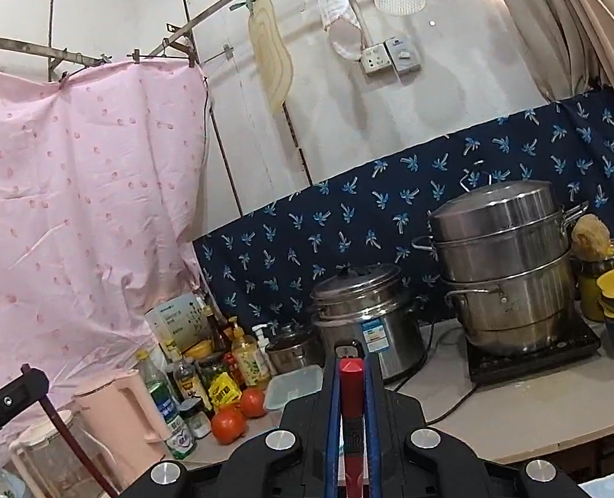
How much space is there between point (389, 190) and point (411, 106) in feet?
0.995

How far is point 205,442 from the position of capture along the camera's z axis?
0.828m

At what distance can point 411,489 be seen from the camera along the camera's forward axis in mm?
60

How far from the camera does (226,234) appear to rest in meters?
1.247

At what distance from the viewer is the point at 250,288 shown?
50.00 inches

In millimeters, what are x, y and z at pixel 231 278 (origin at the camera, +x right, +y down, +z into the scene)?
(-266, 99, 1287)

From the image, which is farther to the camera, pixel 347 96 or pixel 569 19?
pixel 347 96

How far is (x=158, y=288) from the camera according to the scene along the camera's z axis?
3.781 feet

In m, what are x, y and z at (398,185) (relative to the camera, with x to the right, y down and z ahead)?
(0.253, -0.181, 1.007)

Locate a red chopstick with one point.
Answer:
[352, 448]

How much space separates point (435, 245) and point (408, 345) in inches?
9.99

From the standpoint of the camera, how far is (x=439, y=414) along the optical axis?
0.618 meters

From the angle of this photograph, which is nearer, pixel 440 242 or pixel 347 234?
pixel 440 242

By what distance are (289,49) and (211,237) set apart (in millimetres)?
715

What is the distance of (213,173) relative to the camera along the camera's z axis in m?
1.351

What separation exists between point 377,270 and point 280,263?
1.340 ft

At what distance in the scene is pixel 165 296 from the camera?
1182 millimetres

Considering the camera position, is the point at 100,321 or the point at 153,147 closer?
the point at 100,321
